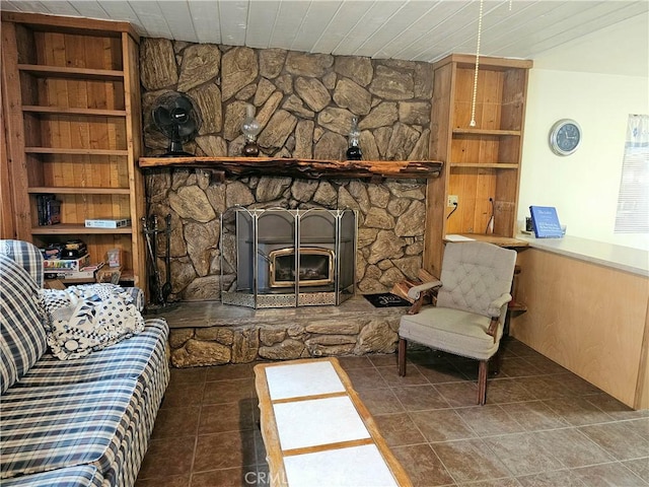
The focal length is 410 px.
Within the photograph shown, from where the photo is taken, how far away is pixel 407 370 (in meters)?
3.01

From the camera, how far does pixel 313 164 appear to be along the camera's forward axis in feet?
10.3

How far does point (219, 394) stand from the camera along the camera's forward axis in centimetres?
264

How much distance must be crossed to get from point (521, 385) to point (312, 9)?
2.80m

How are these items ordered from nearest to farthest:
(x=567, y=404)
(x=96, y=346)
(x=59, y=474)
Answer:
(x=59, y=474) → (x=96, y=346) → (x=567, y=404)

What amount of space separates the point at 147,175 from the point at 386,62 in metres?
2.17

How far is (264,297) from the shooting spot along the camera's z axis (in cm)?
322

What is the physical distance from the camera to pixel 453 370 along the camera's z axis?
304 cm

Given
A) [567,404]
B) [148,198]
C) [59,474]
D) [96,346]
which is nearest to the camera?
[59,474]

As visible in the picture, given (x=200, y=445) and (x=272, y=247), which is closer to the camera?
(x=200, y=445)

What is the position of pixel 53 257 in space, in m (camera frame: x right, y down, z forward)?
(-1.87, 0.09, 2.81)

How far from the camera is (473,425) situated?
2.35 meters

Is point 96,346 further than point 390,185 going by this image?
No

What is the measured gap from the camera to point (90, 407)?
5.22 ft

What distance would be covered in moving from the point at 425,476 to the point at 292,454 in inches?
32.6

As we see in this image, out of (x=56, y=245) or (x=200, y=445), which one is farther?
(x=56, y=245)

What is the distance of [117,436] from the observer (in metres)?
1.49

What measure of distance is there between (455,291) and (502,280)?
0.35m

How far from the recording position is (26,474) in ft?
4.20

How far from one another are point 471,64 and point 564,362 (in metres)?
2.46

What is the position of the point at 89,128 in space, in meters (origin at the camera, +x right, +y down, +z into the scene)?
(-1.73, -0.85, 3.00)

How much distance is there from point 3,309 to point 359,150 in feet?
8.37

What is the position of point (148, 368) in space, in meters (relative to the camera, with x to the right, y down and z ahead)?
(-0.87, 0.62, 2.01)
